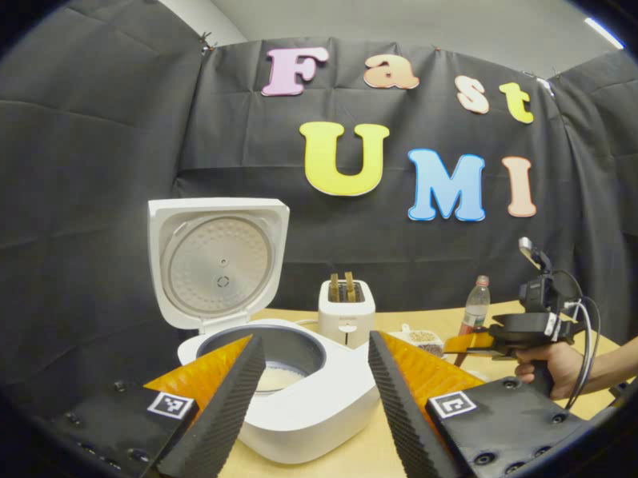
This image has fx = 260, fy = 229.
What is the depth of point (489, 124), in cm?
80.5
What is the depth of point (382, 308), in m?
0.95
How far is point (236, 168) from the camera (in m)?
0.91
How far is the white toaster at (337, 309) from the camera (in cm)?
57.4
